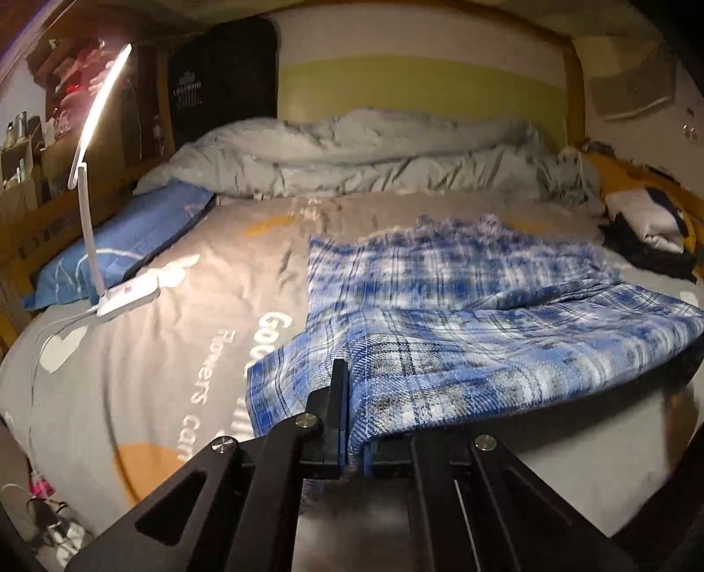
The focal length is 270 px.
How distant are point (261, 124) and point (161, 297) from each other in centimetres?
67.4

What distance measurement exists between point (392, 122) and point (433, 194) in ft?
0.90

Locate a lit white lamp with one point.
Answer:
[97, 107]

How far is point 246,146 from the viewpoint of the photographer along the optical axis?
73.2cm

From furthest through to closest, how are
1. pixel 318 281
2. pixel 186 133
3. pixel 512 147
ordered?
1. pixel 186 133
2. pixel 512 147
3. pixel 318 281

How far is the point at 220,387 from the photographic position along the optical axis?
0.22 metres

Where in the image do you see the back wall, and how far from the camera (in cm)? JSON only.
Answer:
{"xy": [417, 79], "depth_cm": 84.0}

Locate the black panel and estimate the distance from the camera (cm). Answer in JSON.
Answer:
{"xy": [225, 79], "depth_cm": 76.7}

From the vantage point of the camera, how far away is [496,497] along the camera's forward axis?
0.04 metres

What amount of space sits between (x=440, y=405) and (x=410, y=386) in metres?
0.02

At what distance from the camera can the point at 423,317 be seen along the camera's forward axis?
7.11 inches

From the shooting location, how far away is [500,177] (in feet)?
2.31

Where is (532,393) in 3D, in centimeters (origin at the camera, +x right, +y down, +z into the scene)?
(7.7, 4.1, 9.1)

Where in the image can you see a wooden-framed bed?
(577, 88)

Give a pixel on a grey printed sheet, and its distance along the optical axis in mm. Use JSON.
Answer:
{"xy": [132, 352], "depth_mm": 249}

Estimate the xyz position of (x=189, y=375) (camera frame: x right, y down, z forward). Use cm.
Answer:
(-16.2, 7.9, 23.0)

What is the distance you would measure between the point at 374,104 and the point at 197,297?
102.7 cm

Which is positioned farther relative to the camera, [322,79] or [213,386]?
[322,79]

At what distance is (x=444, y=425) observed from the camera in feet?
0.25

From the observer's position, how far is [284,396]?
0.14m

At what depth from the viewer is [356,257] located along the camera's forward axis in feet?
1.23
